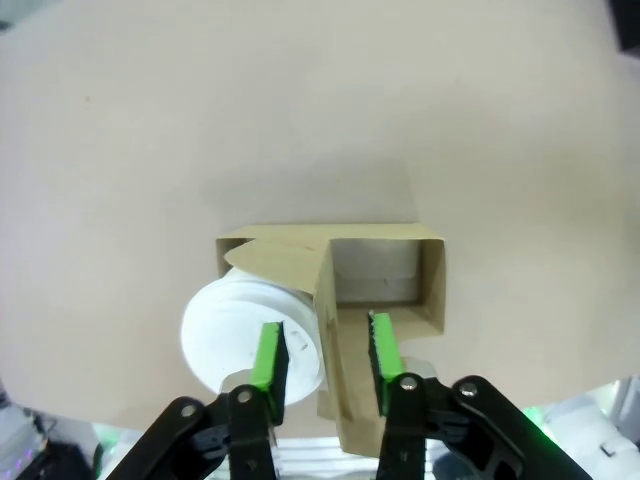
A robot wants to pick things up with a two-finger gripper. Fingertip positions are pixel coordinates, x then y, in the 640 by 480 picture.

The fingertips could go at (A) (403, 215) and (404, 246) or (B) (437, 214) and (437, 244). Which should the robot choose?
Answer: A

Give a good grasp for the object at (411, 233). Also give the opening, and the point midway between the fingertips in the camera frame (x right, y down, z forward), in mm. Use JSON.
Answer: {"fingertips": [[381, 246], [383, 216]], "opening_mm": 28, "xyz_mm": [57, -13, 329]}

